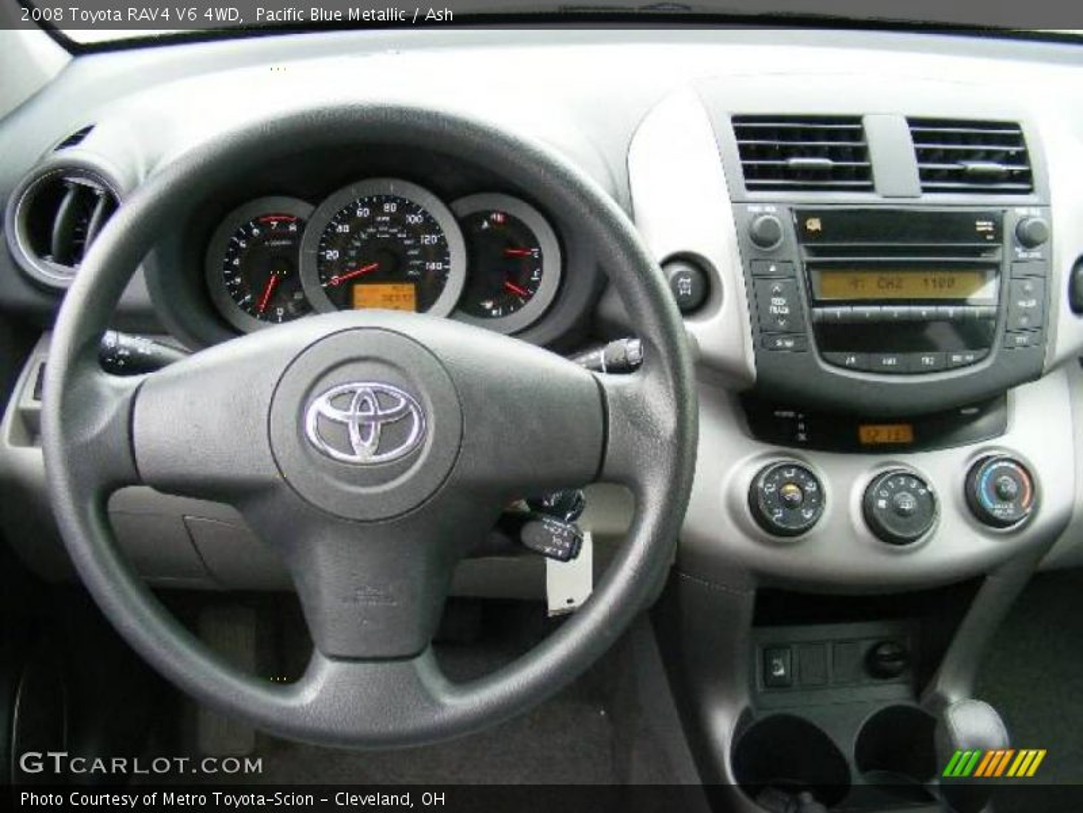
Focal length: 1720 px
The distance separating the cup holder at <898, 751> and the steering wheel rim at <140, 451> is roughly 71 centimeters.
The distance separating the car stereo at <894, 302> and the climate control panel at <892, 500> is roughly 15 centimeters.
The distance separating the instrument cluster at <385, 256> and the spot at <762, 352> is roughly 29 centimeters.
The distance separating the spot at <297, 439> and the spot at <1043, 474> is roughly 61 centimeters.
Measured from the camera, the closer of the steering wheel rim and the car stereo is the steering wheel rim.
